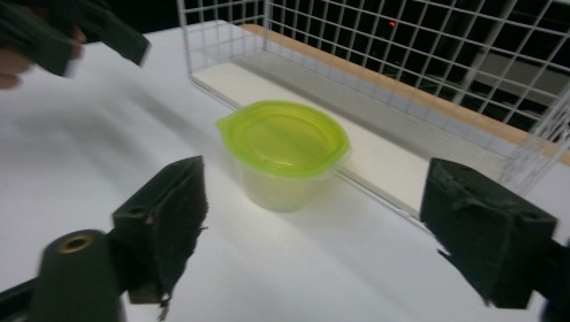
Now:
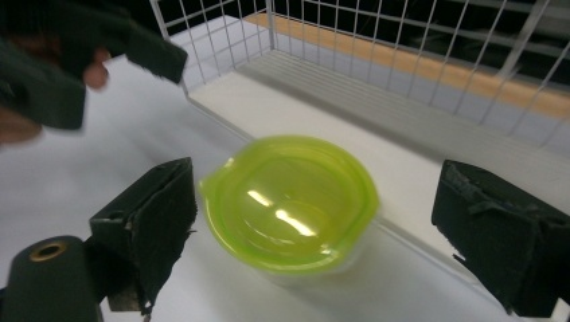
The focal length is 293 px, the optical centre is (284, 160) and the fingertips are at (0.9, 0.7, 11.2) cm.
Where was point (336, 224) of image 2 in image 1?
[317, 158]
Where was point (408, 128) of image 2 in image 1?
[371, 117]
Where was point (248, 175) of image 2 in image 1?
[253, 121]
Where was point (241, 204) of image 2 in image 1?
[248, 138]
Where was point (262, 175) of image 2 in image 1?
[264, 124]
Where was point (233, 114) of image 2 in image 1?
[231, 92]
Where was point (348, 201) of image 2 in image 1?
[326, 145]
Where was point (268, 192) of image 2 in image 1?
[268, 134]
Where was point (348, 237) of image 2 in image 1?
[325, 162]
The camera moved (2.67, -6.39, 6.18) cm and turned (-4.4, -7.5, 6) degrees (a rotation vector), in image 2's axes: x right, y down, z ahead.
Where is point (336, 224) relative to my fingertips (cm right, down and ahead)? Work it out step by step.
Match in image 1: (317, 158)
Lens distortion: small
Without the rotation = (317, 158) rotated by (4.4, 7.5, -6) degrees = (355, 130)
Parallax in y = 130 - 224 = -94 px
Pixels from centre = 130 - 160 = -30 px
Depth = (focal length × move down - pixels from centre × move ahead) / parallax = (293 × (-6.39) - (-30) × 6.18) / (-94) = (-1872.27 - (-185.4)) / (-94) = -1686.87 / (-94) = 17.9 cm
Right of the camera = (x - centre x) × depth / focal length = (336 - 284) × 17.9 / 293 = 3.2 cm
Down from the camera = (y - centre y) × depth / focal length = (224 - 160) × 17.9 / 293 = 3.9 cm
From the fingertips = (right, down, depth) - fingertips = (3.2, 3.9, 17.9) - (0.9, 0.7, 11.2) = (2.3, 3.2, 6.7) cm
Would closing now pinch that exact spot? no
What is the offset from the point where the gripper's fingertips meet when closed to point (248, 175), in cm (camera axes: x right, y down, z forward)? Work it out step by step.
Match in image 1: (253, 121)
Lens distortion: small
Without the rotation = (253, 121) rotated by (4.4, 7.5, -6) degrees = (286, 100)
Parallax in y = 100 - 175 = -75 px
Pixels from centre = 100 - 160 = -60 px
Depth = (focal length × move down - pixels from centre × move ahead) / parallax = (293 × (-6.39) - (-60) × 6.18) / (-75) = (-1872.27 - (-370.8)) / (-75) = -1501.47 / (-75) = 20.0 cm
Right of the camera = (x - centre x) × depth / focal length = (248 - 284) × 20.0 / 293 = -2.5 cm
Down from the camera = (y - centre y) × depth / focal length = (175 - 160) × 20.0 / 293 = 1.0 cm
From the fingertips = (right, down, depth) - fingertips = (-2.5, 1.0, 20.0) - (0.9, 0.7, 11.2) = (-3.4, 0.3, 8.8) cm
Would closing now pinch that exact spot? no
